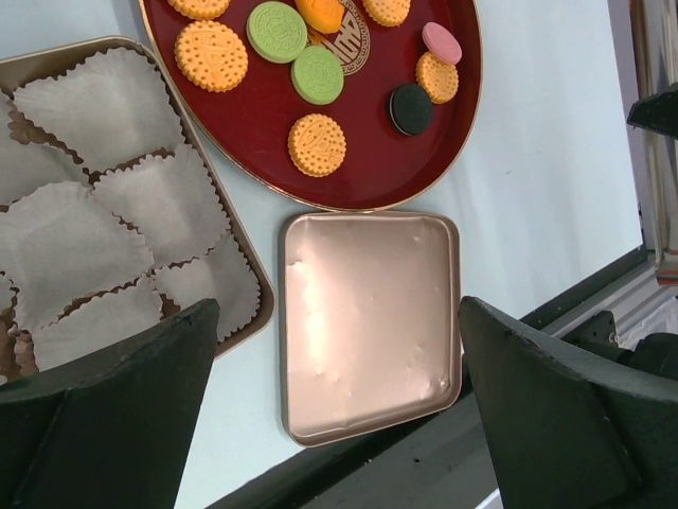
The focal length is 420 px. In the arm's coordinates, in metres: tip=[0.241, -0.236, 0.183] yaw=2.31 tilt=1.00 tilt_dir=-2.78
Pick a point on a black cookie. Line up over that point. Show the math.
Black cookie: at (410, 106)
Going straight down, the gripper lands at: (226, 288)
Error right in the image ~ 0.161 m
Error up in the image ~ 0.155 m
Image right, in the arm's axes = (cos(yaw), sin(yaw)) = (cos(2.31), sin(2.31)) = (-0.674, 0.739)
Image up, in the arm's axes = (-sin(yaw), cos(yaw)) = (-0.739, -0.674)
Move = error right * image right + error up * image up = 0.161 * (-0.674, 0.739) + 0.155 * (-0.739, -0.674) = (-0.223, 0.015) m
Target = tip + move = (0.241, -0.236) + (-0.223, 0.015) = (0.018, -0.221) m
Length of the move = sqrt((-0.223)**2 + 0.015**2) = 0.224 m
Lined up already (within 0.02 m)? 0.224 >= 0.02, so no
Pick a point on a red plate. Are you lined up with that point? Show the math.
Red plate: at (389, 167)
Going straight down, the gripper lands at: (226, 288)
Error right in the image ~ 0.147 m
Error up in the image ~ 0.102 m
Image right, in the arm's axes = (cos(yaw), sin(yaw)) = (cos(2.31), sin(2.31)) = (-0.674, 0.739)
Image up, in the arm's axes = (-sin(yaw), cos(yaw)) = (-0.739, -0.674)
Move = error right * image right + error up * image up = 0.147 * (-0.674, 0.739) + 0.102 * (-0.739, -0.674) = (-0.174, 0.040) m
Target = tip + move = (0.241, -0.236) + (-0.174, 0.040) = (0.067, -0.196) m
Length of the move = sqrt((-0.174)**2 + 0.040**2) = 0.179 m
Lined up (within 0.02 m)? 0.179 >= 0.02, so no
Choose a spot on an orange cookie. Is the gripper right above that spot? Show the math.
Orange cookie: at (210, 53)
Going straight down, the gripper lands at: (226, 288)
Error right in the image ~ -0.012 m
Error up in the image ~ 0.159 m
Image right, in the arm's axes = (cos(yaw), sin(yaw)) = (cos(2.31), sin(2.31)) = (-0.674, 0.739)
Image up, in the arm's axes = (-sin(yaw), cos(yaw)) = (-0.739, -0.674)
Move = error right * image right + error up * image up = -0.012 * (-0.674, 0.739) + 0.159 * (-0.739, -0.674) = (-0.109, -0.116) m
Target = tip + move = (0.241, -0.236) + (-0.109, -0.116) = (0.132, -0.352) m
Length of the move = sqrt((-0.109)**2 + (-0.116)**2) = 0.159 m
Lined up (within 0.02 m)? 0.159 >= 0.02, so no
